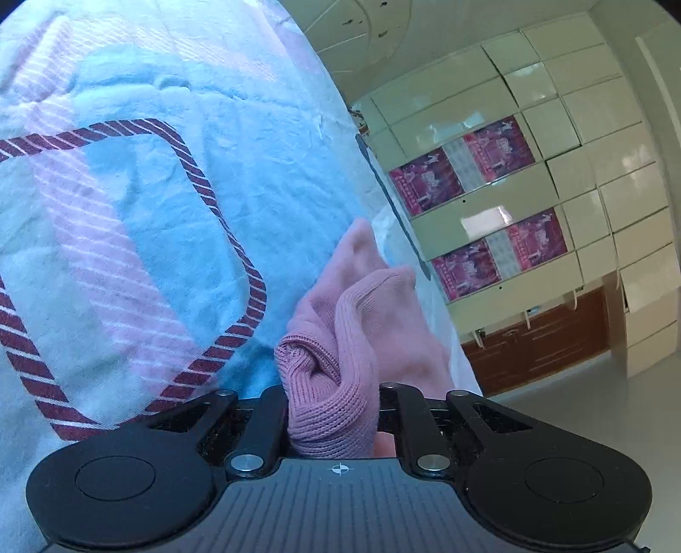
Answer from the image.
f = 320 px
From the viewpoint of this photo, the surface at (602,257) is 1.988 m away.
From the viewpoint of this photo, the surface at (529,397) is 3.099 m away.
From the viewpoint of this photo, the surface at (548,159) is 1.859 m away.
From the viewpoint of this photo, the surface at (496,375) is 3.241 m away.
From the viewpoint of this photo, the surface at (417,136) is 2.114 m away.
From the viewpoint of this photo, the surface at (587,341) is 2.777 m away.
